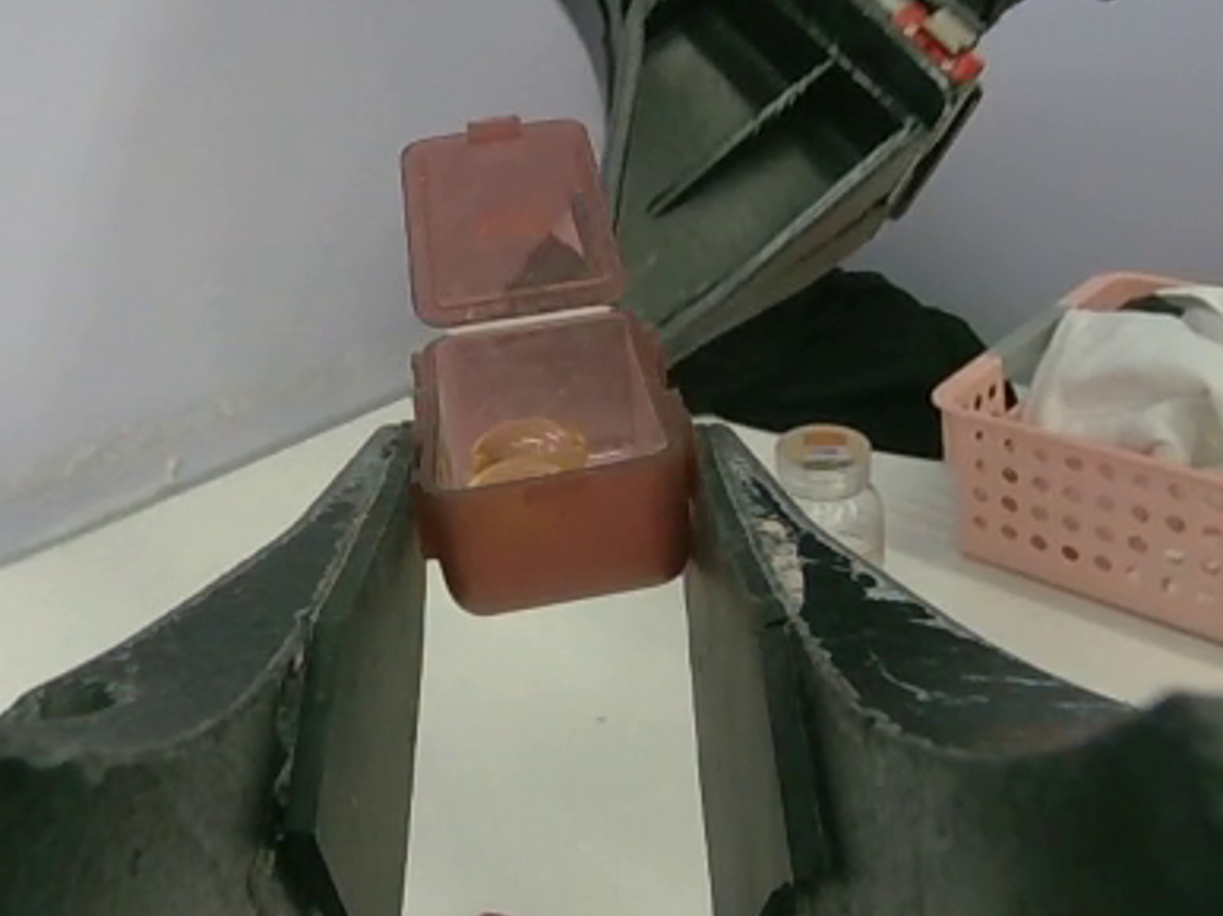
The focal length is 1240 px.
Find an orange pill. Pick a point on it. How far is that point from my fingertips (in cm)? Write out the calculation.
Where the fingertips would meet: pixel (559, 451), depth ≈ 14.9 cm
Orange pill: pixel (535, 446), depth ≈ 12.8 cm
Ahead = object depth − fingertip depth = 12.8 − 14.9 = -2.1 cm
Right of the fingertips ≈ -0.2 cm
Down from the fingertips ≈ -0.3 cm
Distance = √(ahead² + right² + down²) = √((-2.1)² + (-0.2)² + (-0.3)²) = 2.1 cm
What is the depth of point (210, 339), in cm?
77.8
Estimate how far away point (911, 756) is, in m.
0.053
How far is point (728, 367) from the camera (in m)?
0.773
